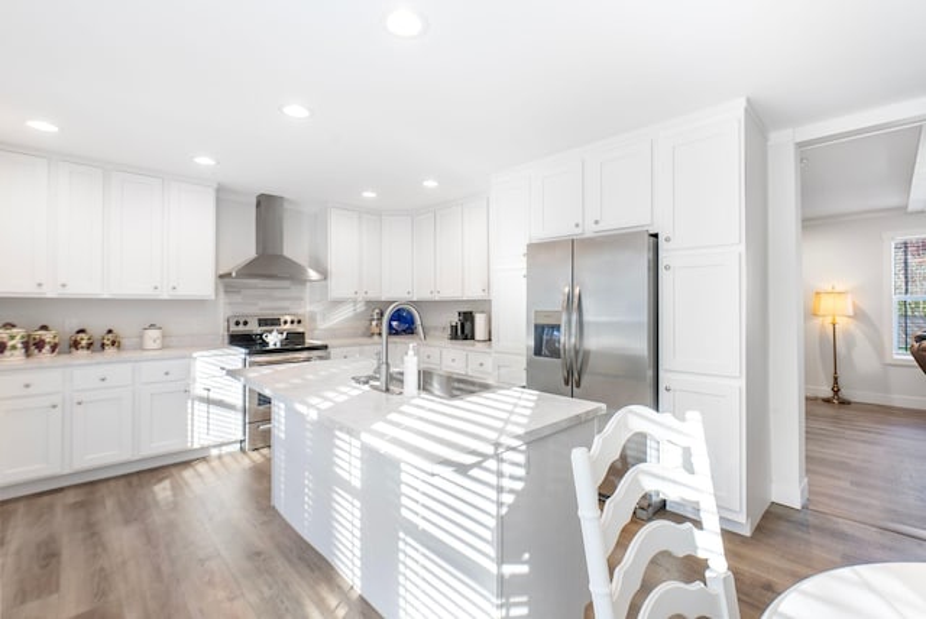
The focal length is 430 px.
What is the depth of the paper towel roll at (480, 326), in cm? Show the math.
Opposite edges: (481, 311), (481, 341)
Real size ≈ 31.5 cm
Size in the image = 341 - 311 = 30 px
Depth = focal length * real size / size in the image = 430 * 31.5 / 30 = 451.5 cm
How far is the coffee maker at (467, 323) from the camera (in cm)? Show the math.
Opposite edges: (466, 310), (465, 340)
Real size ≈ 32.4 cm
Size in the image = sqrt((466 - 465)^2 + (340 - 310)^2) = 30 px
Depth = focal length * real size / size in the image = 430 * 32.4 / 30 = 464.4 cm
